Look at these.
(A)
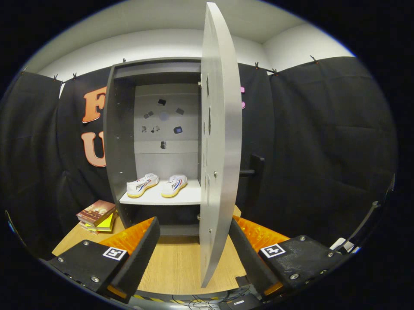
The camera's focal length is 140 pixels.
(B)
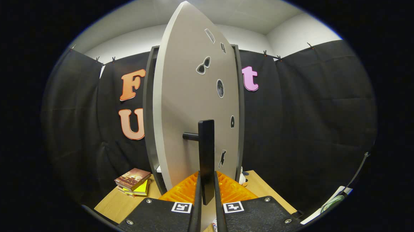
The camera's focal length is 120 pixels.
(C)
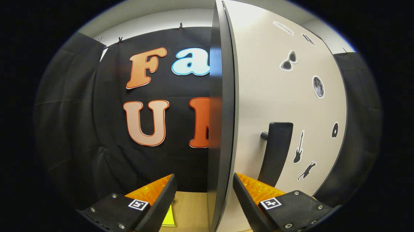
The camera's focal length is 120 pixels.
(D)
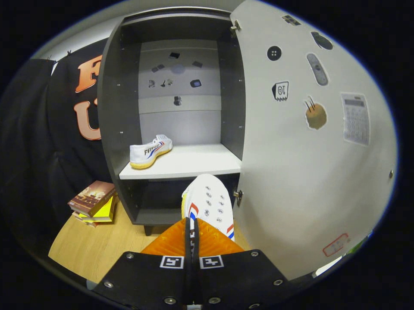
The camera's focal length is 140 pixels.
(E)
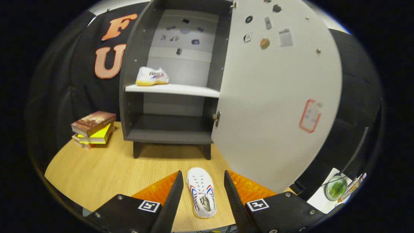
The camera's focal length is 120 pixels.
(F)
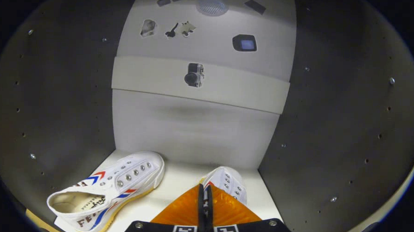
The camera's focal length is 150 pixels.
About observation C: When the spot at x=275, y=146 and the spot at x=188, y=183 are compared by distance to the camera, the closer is the spot at x=275, y=146.
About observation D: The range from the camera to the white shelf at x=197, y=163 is 38 centimeters.
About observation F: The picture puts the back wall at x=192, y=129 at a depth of 29 centimeters.
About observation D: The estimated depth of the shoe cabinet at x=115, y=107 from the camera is 30 centimeters.
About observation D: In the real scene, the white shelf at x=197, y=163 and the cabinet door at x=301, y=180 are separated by 27 centimeters, point to point.
